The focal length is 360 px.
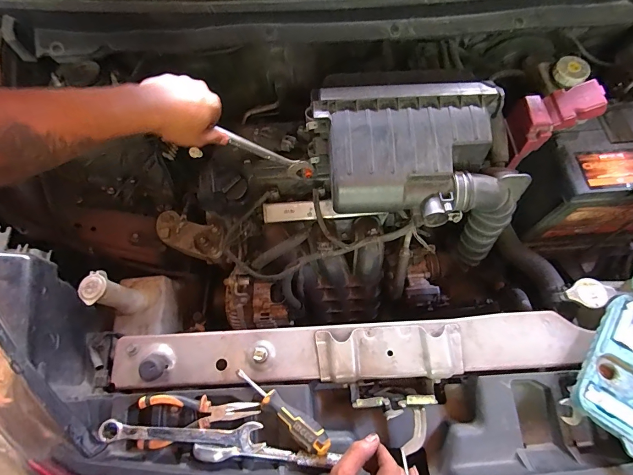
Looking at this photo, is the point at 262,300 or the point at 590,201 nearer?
the point at 590,201

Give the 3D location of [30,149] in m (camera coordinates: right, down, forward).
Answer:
(-0.261, -0.080, 0.325)

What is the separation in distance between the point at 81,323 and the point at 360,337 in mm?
462

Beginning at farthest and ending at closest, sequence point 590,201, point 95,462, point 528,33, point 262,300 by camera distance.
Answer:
point 528,33 → point 262,300 → point 590,201 → point 95,462

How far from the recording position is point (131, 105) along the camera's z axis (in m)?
0.382

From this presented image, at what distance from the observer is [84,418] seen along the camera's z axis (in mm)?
477

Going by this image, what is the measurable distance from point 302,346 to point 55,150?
1.187ft

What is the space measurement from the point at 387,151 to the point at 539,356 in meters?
0.343

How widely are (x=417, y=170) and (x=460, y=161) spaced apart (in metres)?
0.086

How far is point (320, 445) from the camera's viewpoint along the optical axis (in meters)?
0.429

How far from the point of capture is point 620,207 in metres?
0.541

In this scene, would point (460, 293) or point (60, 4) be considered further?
point (460, 293)

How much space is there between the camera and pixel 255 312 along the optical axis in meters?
0.646

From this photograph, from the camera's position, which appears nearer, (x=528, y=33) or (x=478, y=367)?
(x=478, y=367)

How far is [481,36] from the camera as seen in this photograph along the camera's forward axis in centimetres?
72.7

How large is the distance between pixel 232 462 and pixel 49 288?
0.379 metres

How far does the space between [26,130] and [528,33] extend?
0.857m

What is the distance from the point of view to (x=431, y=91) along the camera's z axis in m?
0.524

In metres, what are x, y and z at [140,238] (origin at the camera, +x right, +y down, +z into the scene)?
(-0.363, 0.002, 0.734)

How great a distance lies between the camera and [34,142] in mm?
324

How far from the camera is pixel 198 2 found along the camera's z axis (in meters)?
0.502

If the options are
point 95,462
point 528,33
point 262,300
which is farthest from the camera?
point 528,33

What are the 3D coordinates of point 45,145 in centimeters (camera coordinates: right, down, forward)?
(-25.4, -8.6, 33.3)
